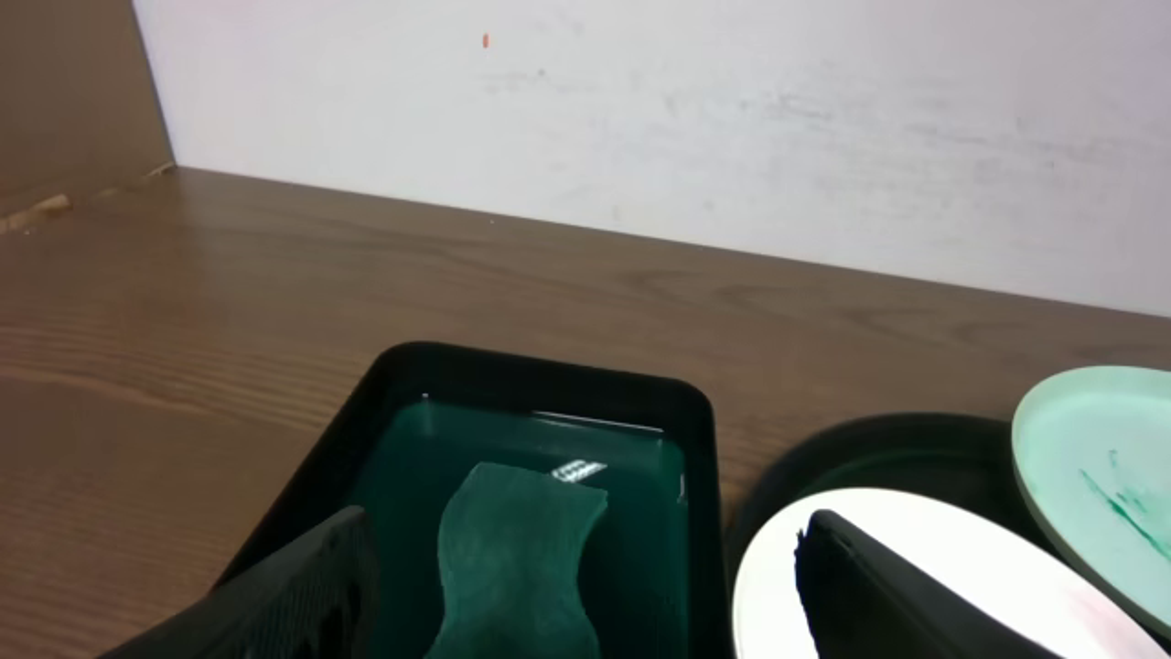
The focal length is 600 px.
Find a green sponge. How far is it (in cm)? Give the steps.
Position in the image: (522, 515)
Endpoints: (440, 560), (577, 566)
Span in the image = sqrt((577 - 440)^2 + (566 - 560)^2) = 137 px
True span ≈ 5.7 cm
Depth = focal length * true span / span in the image = 600 * 5.7 / 137 = 25.0 cm
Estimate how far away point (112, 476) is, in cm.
29.2
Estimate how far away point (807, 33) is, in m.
0.484
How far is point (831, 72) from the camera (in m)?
0.499
